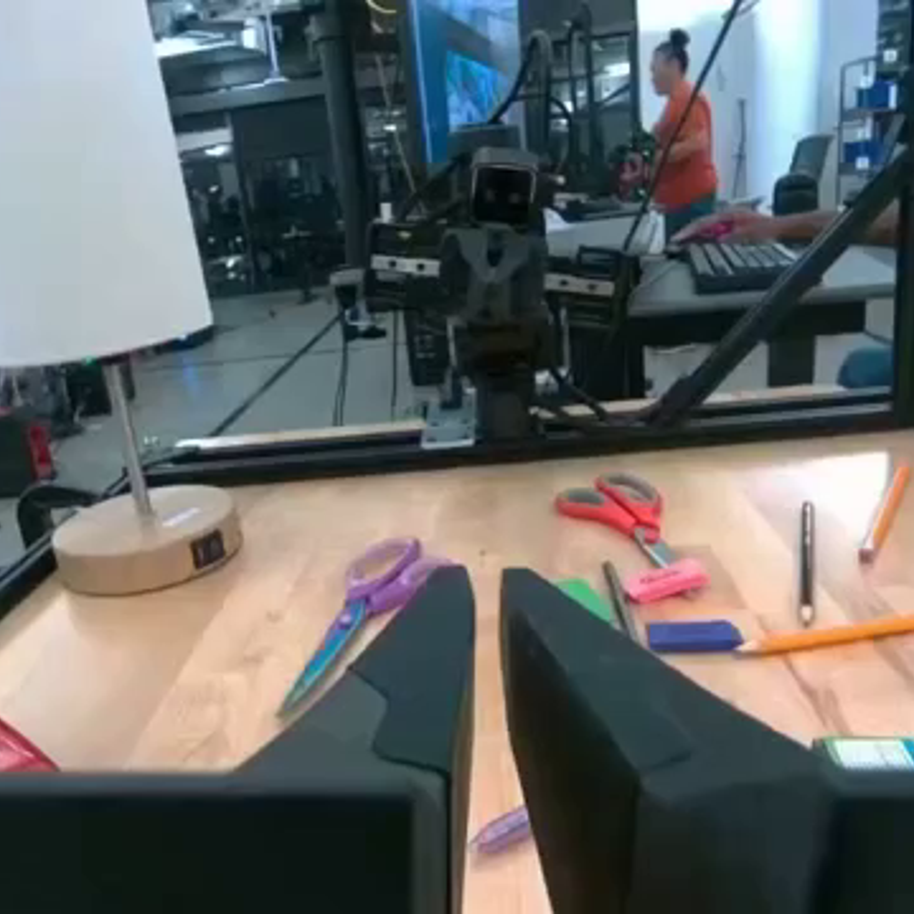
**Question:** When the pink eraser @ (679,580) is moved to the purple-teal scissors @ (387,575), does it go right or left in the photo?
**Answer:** left

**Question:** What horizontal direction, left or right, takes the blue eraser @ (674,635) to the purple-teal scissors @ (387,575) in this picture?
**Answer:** left

